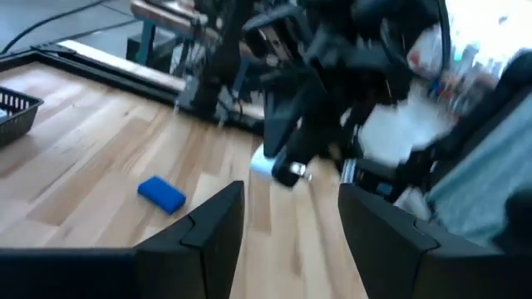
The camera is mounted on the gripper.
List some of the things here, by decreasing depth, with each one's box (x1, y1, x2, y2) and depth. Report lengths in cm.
1. black plastic basket: [0, 87, 43, 149], 38.5 cm
2. blue block: [137, 176, 186, 214], 38.1 cm

